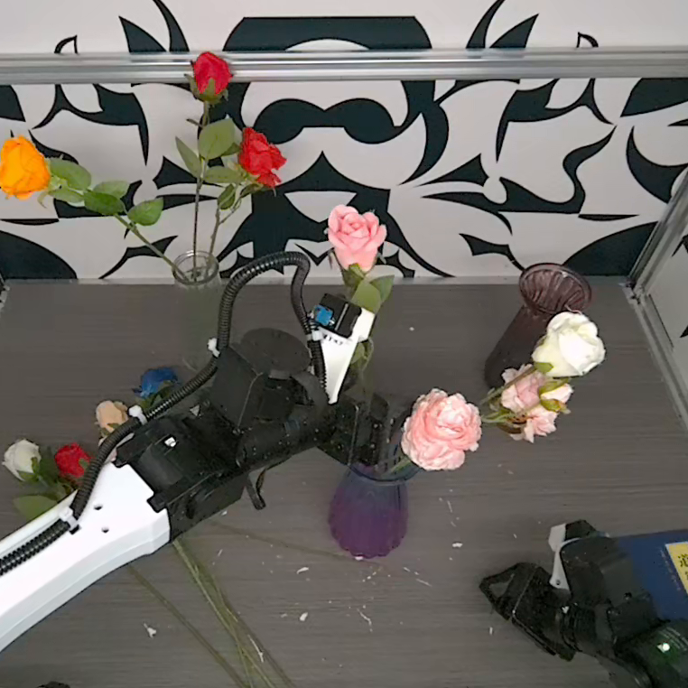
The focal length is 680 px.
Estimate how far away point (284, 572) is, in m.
0.903
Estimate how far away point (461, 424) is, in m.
0.653
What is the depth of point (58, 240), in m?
1.208
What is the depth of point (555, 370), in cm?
60.5
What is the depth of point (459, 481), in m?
0.996
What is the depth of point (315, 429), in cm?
61.0
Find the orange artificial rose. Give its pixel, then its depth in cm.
(23, 167), 77.3 cm
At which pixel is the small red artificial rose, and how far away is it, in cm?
(211, 78), 89.5 cm
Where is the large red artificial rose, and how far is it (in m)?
(261, 160), 0.931 m
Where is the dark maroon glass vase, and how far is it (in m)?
(549, 291), 0.987 m
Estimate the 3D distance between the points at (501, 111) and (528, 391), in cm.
56.6
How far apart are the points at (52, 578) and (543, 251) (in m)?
1.076
